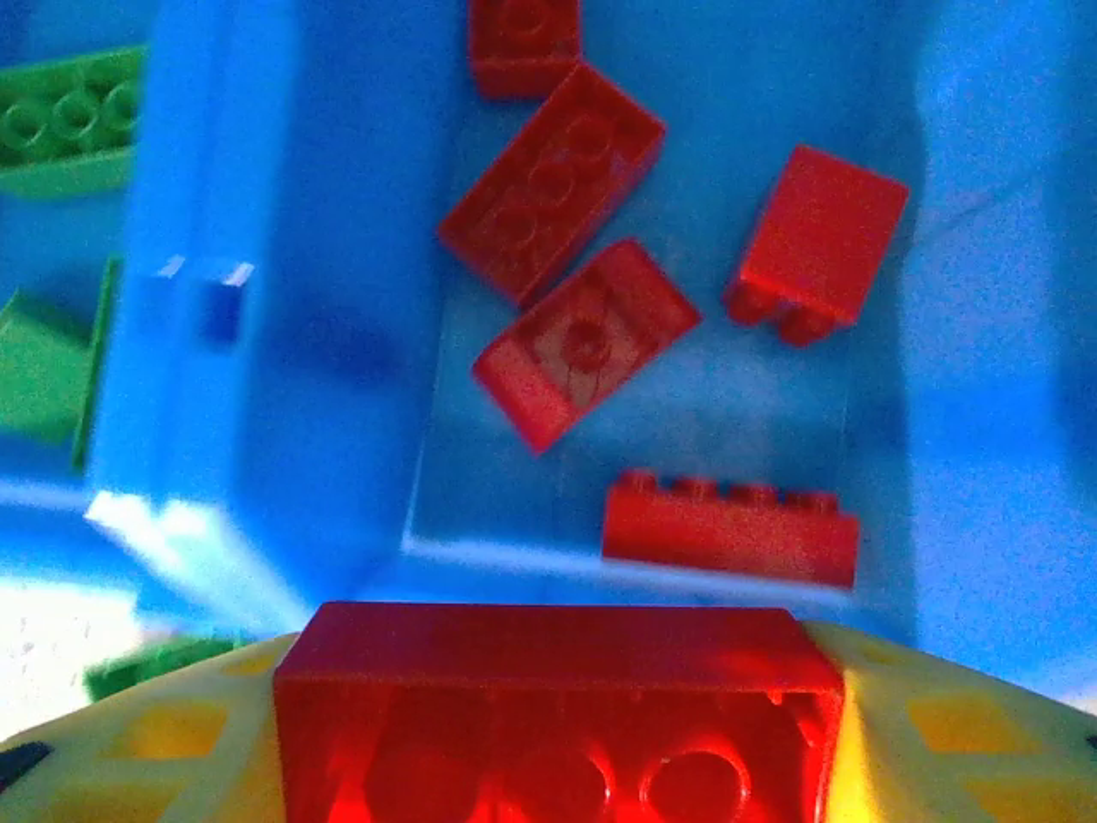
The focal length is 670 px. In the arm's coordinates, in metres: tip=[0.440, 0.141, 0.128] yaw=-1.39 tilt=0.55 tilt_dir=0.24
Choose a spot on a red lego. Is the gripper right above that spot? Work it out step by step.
Red lego: at (424, 712)
Spot straight below the gripper: (561, 667)
Offset right in the picture ≈ -0.013 m
Offset up in the picture ≈ 0.002 m
Picture right, in the arm's axes = (cos(yaw), sin(yaw)) = (cos(-1.39), sin(-1.39)) = (0.180, -0.984)
Picture up, in the arm's axes = (-sin(yaw), cos(yaw)) = (0.984, 0.180)
Move = offset right × picture right + offset up × picture up = -0.013 × (0.180, -0.984) + 0.002 × (0.984, 0.180) = (0.000, 0.013) m
Target = tip + move = (0.440, 0.141) + (0.000, 0.013) = (0.440, 0.154) m
Length of the move = √(0.000² + 0.013²) = 0.013 m
Lined up (within 0.02 m)? 0.013 < 0.02, so yes
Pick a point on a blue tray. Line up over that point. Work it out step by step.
Blue tray: at (302, 438)
Spot straight below the gripper: (561, 667)
Offset right in the picture ≈ -0.047 m
Offset up in the picture ≈ 0.034 m
Picture right, in the arm's axes = (cos(yaw), sin(yaw)) = (cos(-1.39), sin(-1.39)) = (0.180, -0.984)
Picture up, in the arm's axes = (-sin(yaw), cos(yaw)) = (0.984, 0.180)
Move = offset right × picture right + offset up × picture up = -0.047 × (0.180, -0.984) + 0.034 × (0.984, 0.180) = (0.025, 0.052) m
Target = tip + move = (0.440, 0.141) + (0.025, 0.052) = (0.465, 0.193) m
Length of the move = √(0.025² + 0.052²) = 0.058 m
Lined up before moving (within 0.02 m)? 0.058 ≥ 0.02, so no
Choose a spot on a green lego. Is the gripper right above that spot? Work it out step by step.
Green lego: at (65, 110)
Spot straight below the gripper: (561, 667)
Offset right in the picture ≈ -0.146 m
Offset up in the picture ≈ 0.135 m
Picture right, in the arm's axes = (cos(yaw), sin(yaw)) = (cos(-1.39), sin(-1.39)) = (0.180, -0.984)
Picture up, in the arm's axes = (-sin(yaw), cos(yaw)) = (0.984, 0.180)
Move = offset right × picture right + offset up × picture up = -0.146 × (0.180, -0.984) + 0.135 × (0.984, 0.180) = (0.107, 0.168) m
Target = tip + move = (0.440, 0.141) + (0.107, 0.168) = (0.547, 0.309) m
Length of the move = √(0.107² + 0.168²) = 0.199 m
Lined up (within 0.02 m)? 0.199 ≥ 0.02, so no
